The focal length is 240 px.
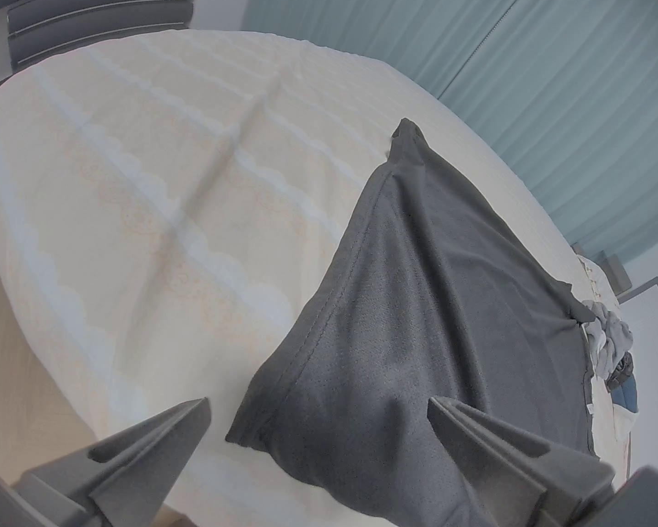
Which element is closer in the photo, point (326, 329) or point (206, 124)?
point (326, 329)

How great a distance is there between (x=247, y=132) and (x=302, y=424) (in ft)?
0.696

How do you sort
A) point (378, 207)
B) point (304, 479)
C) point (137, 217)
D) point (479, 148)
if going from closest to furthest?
point (304, 479)
point (137, 217)
point (378, 207)
point (479, 148)

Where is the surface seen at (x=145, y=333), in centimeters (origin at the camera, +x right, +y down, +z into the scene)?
(-8.0, 2.9, 8.4)

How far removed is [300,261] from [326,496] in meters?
0.125

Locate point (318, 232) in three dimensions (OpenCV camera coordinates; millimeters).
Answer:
(-7, -20, 159)

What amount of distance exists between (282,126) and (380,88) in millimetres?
463

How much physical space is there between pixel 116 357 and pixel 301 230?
0.403 feet

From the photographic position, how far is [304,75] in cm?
33.5

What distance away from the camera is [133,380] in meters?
0.073

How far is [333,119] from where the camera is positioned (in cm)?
27.2

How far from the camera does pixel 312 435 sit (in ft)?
0.298

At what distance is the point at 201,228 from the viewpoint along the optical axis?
122mm

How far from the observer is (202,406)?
0.075 meters

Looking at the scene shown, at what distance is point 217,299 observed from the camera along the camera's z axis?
10.7cm

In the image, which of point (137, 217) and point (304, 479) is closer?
point (304, 479)

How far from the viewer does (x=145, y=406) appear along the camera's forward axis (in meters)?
0.071

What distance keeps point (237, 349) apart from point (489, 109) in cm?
165.8

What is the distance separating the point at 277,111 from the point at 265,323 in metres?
0.222

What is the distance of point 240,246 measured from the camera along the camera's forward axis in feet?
0.419

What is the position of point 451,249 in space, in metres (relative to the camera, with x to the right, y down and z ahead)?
(0.118, -0.015, 0.217)

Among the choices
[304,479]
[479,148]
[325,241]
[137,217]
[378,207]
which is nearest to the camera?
[304,479]

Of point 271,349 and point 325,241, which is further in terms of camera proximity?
point 325,241
